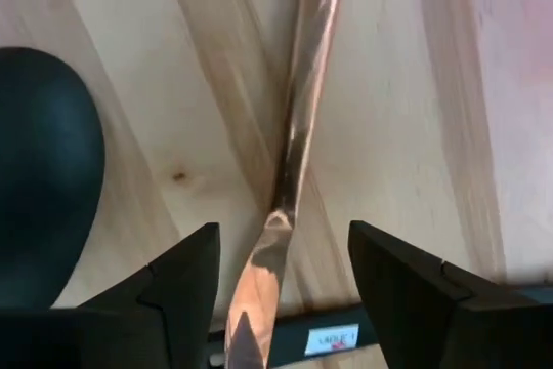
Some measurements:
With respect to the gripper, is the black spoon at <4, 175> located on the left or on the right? It's left for the black spoon at <4, 175>.
